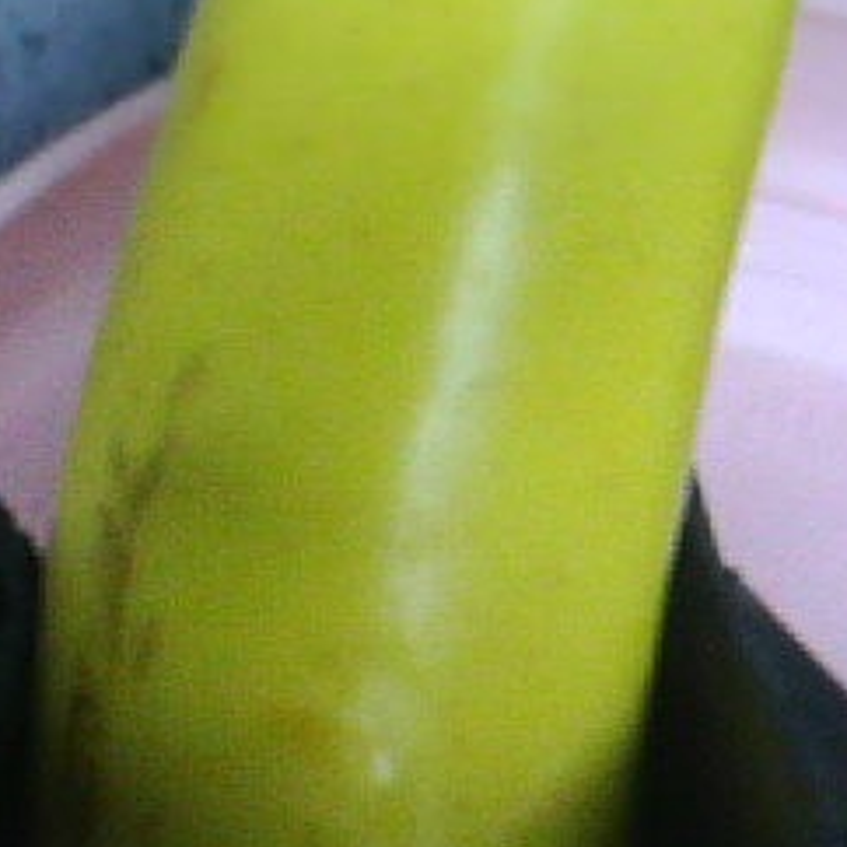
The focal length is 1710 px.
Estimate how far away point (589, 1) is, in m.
0.097
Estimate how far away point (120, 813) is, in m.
0.096
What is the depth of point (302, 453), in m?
0.093
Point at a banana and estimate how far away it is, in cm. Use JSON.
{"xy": [404, 362], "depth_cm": 9.4}
